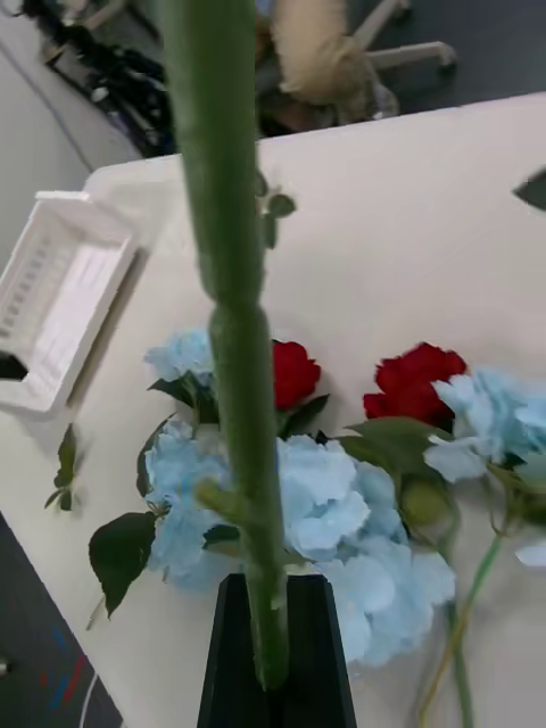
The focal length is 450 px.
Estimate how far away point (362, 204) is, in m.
0.488
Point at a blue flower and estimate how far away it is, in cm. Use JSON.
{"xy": [192, 349], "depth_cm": 46.0}
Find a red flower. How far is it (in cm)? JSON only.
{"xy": [295, 375], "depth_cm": 41.3}
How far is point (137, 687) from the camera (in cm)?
48.1
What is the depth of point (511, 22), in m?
1.339
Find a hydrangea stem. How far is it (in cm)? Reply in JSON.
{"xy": [486, 564], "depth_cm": 29.9}
